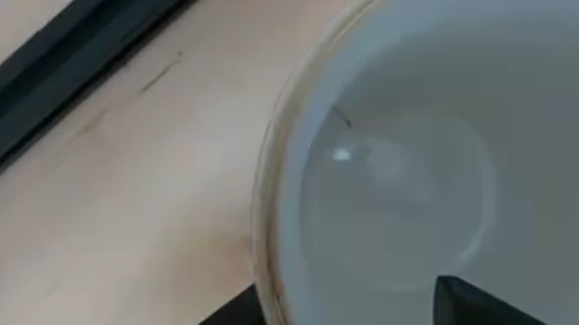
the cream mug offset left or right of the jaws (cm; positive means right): +5
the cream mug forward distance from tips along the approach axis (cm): 4
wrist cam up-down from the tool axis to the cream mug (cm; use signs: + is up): +3
